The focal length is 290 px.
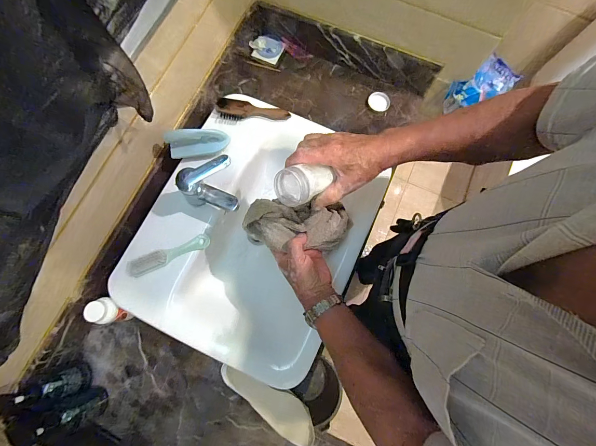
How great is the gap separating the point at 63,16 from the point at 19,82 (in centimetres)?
9.0

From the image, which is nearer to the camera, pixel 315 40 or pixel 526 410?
pixel 526 410

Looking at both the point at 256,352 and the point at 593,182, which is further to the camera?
the point at 256,352

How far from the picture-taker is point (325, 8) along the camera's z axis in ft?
2.271

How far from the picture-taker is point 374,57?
75.3 centimetres

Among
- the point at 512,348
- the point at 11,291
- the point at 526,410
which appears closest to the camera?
the point at 526,410

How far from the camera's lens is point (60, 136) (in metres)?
0.392

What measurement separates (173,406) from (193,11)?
0.835 meters

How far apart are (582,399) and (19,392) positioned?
80.3cm

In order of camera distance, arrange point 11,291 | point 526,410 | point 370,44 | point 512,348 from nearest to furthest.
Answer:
point 526,410
point 512,348
point 11,291
point 370,44

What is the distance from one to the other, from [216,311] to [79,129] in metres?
0.405

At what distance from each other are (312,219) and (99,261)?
46.3cm

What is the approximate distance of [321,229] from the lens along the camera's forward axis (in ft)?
1.685

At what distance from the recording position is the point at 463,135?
403 millimetres

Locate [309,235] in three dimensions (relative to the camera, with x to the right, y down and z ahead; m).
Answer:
(0.020, 0.022, 0.511)

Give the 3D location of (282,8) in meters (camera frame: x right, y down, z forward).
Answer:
(-0.039, -0.542, 0.734)

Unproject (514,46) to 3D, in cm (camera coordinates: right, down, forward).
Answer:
(83.6, -68.2, 112.3)

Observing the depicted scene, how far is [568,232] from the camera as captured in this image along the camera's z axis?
0.190 m

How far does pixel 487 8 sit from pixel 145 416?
1.102 m

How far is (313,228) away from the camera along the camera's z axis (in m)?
0.508

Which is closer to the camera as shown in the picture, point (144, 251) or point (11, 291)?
point (11, 291)

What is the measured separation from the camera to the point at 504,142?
40.0cm

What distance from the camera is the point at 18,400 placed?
20.80 inches
